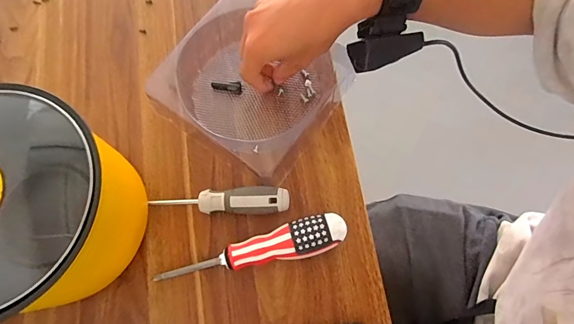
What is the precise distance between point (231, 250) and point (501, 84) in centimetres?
38.3

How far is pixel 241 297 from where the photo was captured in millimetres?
353

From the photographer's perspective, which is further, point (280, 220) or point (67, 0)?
point (67, 0)

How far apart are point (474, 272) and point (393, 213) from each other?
0.415 ft

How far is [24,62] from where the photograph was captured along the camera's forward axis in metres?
0.434

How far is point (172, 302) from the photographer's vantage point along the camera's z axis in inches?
13.84

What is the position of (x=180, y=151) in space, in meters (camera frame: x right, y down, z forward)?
(-0.114, -0.011, 0.394)

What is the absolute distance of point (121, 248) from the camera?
34.3 centimetres

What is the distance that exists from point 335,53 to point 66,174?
0.983 ft

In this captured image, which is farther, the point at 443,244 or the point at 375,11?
the point at 443,244

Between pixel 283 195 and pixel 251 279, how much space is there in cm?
8.7

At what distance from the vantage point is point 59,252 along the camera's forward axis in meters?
0.324

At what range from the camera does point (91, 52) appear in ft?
1.441

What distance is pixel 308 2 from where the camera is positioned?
1.012ft

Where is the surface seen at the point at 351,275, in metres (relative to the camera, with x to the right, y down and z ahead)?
(0.062, 0.109, 0.355)

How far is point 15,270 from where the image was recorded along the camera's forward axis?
307mm

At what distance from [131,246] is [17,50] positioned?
0.288 m

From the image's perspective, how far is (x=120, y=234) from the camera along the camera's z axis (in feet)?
1.130

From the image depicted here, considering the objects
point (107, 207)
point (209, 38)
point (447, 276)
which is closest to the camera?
point (107, 207)

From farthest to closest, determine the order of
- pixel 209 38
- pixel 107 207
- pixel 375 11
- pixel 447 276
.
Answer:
pixel 447 276
pixel 209 38
pixel 107 207
pixel 375 11

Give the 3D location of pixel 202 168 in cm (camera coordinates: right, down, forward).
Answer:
(-8.8, 0.7, 38.7)

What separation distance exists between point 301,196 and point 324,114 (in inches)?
3.69

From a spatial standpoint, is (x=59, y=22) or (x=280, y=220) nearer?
(x=280, y=220)
